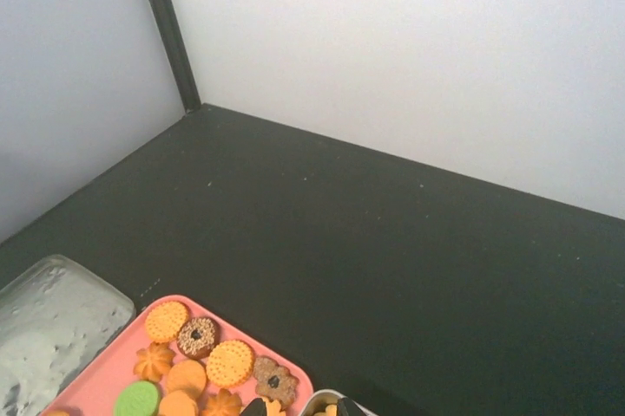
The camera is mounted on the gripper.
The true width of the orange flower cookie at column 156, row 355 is 3.5 centimetres.
